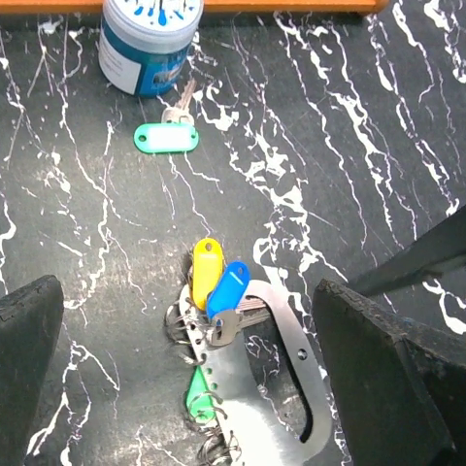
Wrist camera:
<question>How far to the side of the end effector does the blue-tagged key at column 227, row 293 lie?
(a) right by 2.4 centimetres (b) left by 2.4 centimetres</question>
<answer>a</answer>
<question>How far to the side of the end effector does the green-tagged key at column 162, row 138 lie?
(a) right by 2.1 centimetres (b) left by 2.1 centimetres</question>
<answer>b</answer>
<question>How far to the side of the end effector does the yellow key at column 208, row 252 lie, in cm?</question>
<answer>Right by 1.2 centimetres.</answer>
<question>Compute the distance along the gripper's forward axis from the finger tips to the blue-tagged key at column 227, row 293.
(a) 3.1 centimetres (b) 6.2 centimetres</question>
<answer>b</answer>
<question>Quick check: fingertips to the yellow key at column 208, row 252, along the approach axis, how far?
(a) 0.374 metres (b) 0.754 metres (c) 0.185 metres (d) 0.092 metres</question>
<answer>d</answer>
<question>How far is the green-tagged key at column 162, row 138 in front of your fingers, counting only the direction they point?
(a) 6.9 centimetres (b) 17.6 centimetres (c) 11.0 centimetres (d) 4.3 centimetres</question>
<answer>b</answer>
